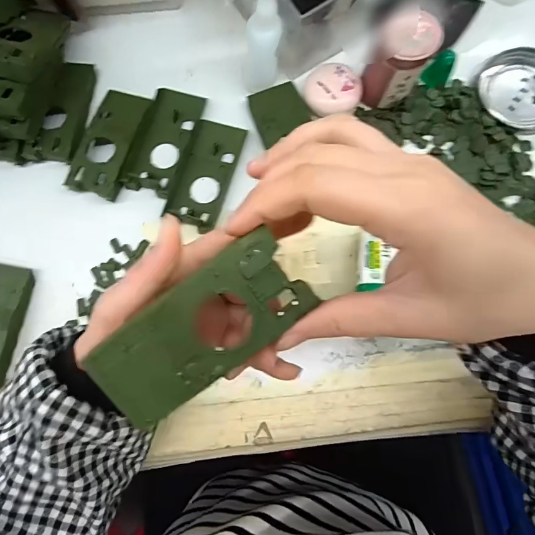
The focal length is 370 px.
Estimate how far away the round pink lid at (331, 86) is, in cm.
32.4
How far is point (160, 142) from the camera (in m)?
0.331
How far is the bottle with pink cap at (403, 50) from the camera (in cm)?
29.9
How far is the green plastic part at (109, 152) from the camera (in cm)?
33.4
